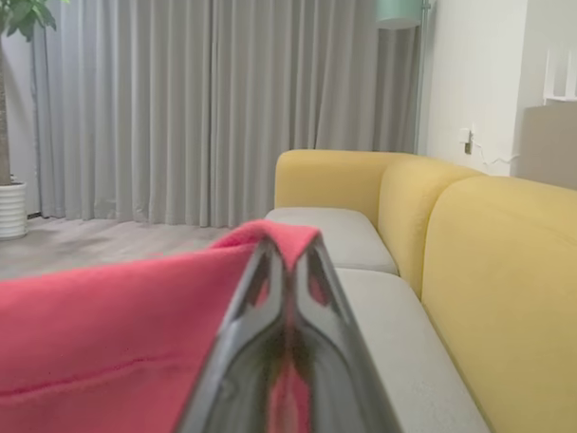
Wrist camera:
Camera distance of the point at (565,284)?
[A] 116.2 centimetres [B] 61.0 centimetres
[B]

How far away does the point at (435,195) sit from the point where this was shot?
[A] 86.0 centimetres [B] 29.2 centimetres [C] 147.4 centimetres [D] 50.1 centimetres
[C]

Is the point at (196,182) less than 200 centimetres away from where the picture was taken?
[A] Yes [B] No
[B]

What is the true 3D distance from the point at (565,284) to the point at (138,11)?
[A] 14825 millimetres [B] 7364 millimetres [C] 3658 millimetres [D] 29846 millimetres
[C]

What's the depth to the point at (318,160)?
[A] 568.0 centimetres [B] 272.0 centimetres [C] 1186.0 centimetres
[B]

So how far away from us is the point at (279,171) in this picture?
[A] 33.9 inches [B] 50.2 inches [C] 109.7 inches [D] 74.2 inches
[C]

